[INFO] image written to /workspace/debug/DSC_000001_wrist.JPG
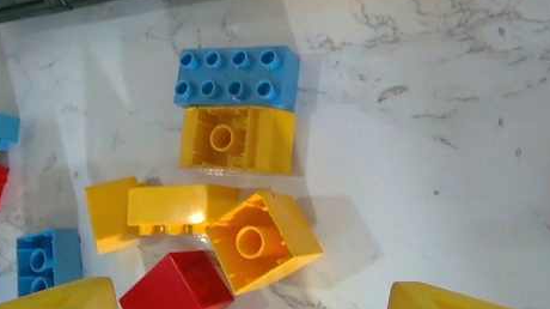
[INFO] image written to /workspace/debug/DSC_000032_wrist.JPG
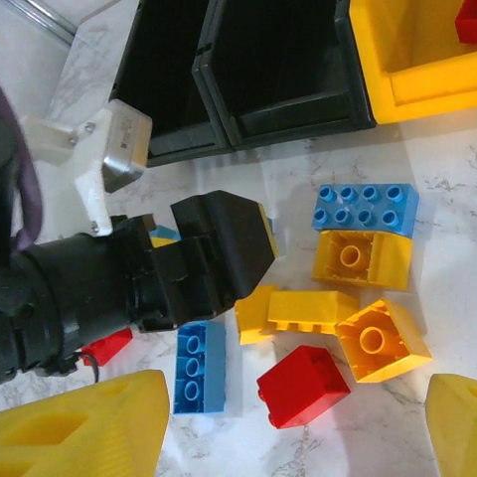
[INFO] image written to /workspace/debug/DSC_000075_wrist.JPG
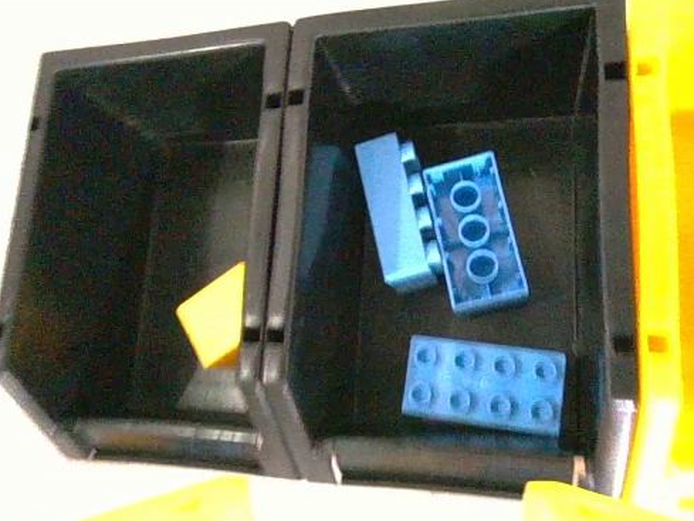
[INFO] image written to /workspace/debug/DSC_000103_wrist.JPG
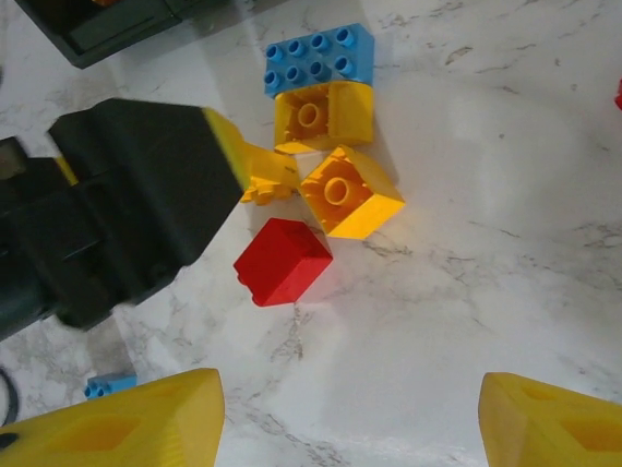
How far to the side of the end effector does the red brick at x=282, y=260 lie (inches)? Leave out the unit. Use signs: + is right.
-1.5
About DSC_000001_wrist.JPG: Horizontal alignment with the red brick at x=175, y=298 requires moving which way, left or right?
left
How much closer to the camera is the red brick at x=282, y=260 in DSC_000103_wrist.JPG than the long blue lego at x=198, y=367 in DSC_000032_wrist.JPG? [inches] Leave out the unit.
2.0
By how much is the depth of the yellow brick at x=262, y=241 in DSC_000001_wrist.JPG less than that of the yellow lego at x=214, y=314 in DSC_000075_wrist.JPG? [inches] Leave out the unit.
2.1
